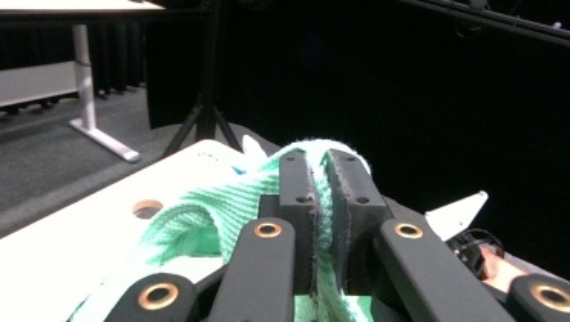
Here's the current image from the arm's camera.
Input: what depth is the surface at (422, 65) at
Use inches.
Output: Its depth is about 46.6 in.
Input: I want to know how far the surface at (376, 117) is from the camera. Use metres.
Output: Around 1.343 m.
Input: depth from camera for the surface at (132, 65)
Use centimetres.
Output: The surface at (132, 65) sits about 232.3 cm away.
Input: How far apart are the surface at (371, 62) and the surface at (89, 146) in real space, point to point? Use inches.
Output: About 57.8 in.
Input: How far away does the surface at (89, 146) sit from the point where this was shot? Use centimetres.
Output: The surface at (89, 146) sits about 174.2 cm away.
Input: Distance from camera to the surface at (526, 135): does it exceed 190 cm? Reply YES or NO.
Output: NO
